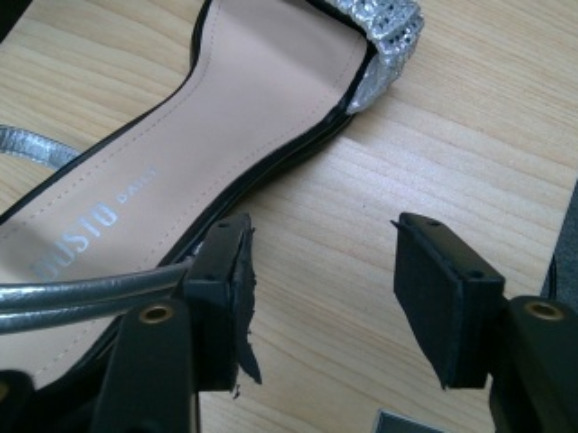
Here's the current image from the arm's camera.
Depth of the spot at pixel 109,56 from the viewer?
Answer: Around 0.186 meters.
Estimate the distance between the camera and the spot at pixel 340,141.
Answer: I'd estimate 0.173 meters.
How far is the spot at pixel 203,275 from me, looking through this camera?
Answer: Looks like 0.073 meters.
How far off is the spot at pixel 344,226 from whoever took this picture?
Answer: That's 0.164 meters.
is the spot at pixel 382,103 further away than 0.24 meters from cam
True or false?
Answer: false
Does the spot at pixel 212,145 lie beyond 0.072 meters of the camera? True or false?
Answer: true
